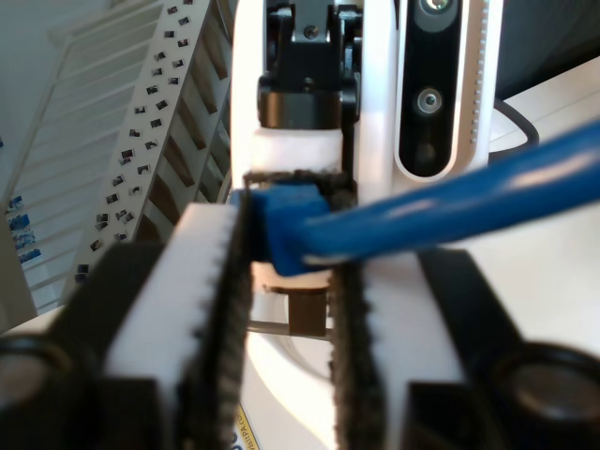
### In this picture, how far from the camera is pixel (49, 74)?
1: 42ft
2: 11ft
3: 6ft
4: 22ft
2

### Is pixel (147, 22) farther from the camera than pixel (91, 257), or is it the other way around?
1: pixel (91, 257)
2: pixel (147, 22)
2

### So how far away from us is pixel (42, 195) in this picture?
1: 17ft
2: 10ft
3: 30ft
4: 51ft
2

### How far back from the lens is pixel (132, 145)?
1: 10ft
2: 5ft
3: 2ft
1

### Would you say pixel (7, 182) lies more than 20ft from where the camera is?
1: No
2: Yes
1

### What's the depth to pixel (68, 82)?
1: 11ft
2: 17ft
1

